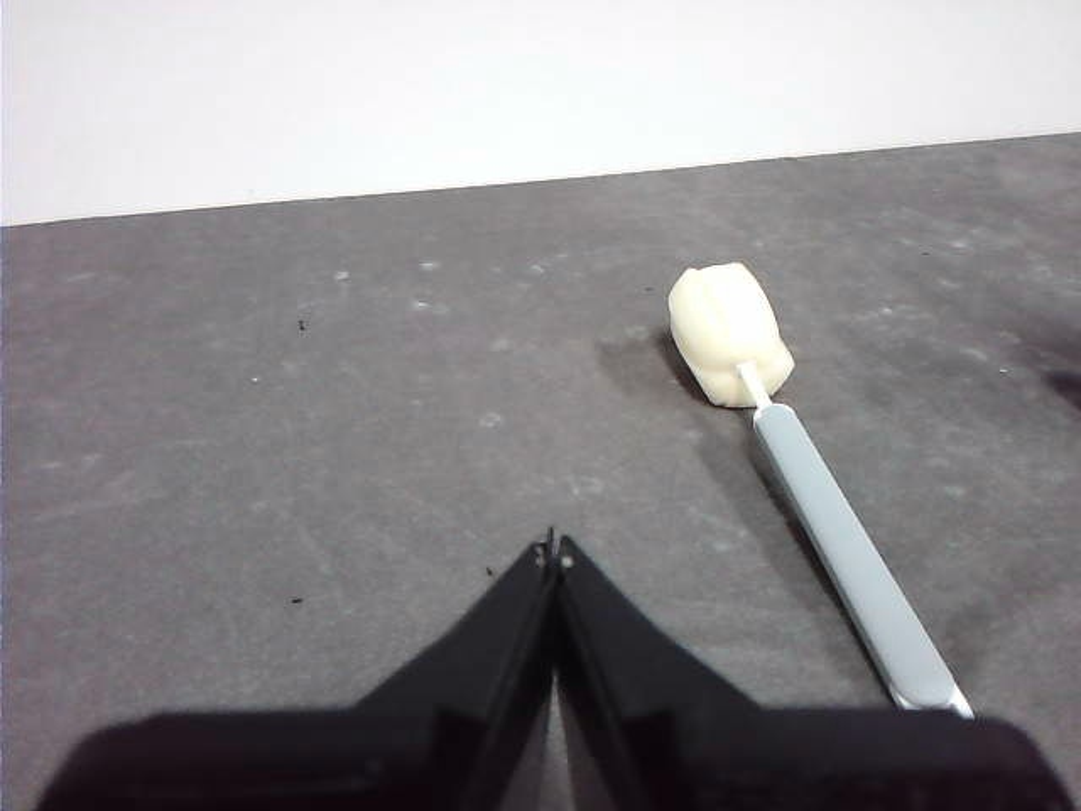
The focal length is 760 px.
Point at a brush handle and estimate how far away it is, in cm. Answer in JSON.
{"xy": [914, 671], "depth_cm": 24.4}
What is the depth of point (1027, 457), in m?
0.361
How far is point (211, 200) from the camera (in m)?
0.689
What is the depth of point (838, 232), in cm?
62.5
